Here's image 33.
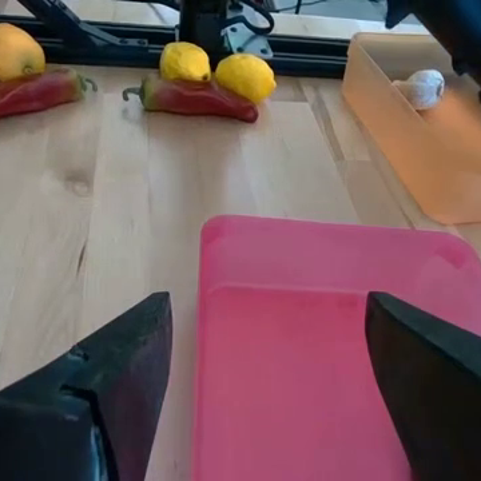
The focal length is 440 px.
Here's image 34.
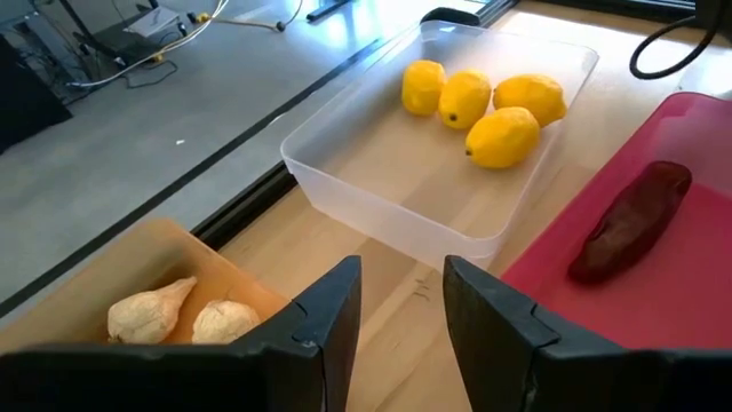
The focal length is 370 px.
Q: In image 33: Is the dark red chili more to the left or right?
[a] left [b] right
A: [a]
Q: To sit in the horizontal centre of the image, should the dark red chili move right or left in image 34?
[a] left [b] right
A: [a]
